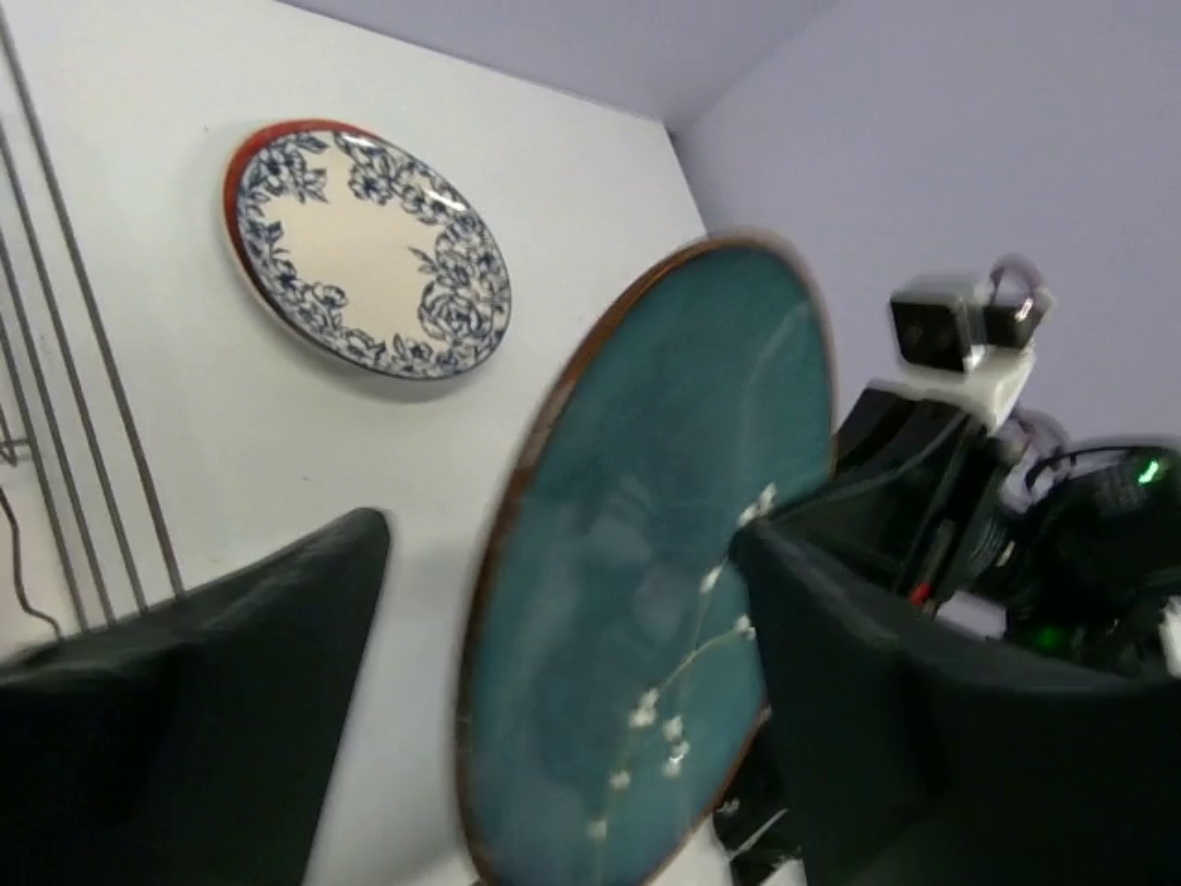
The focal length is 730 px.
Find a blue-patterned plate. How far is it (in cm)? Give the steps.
Position in the image: (362, 248)
Edge pixels: (227, 176), (507, 326)
Span in the image = √((507 - 227)² + (326 - 176)²) = 318 px
True span ≈ 23.0 cm
Distance from the camera = focal length · true span / span in the image = 730 · 23.0 / 318 = 52.8 cm
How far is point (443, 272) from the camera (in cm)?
61.6
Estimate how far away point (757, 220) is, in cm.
95.5
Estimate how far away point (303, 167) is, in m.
0.554
